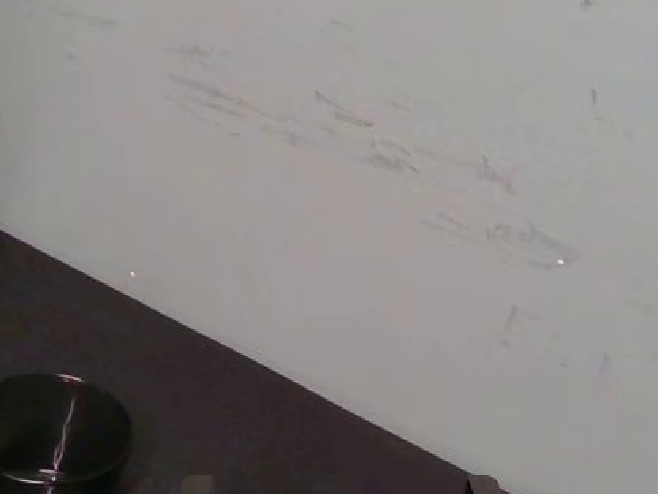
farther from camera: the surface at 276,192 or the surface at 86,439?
surface at 276,192

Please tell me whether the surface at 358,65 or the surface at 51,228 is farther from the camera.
surface at 51,228

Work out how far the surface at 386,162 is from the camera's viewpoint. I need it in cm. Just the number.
37.9

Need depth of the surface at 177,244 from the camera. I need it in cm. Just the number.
43.9

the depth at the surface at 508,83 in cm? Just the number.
34.8

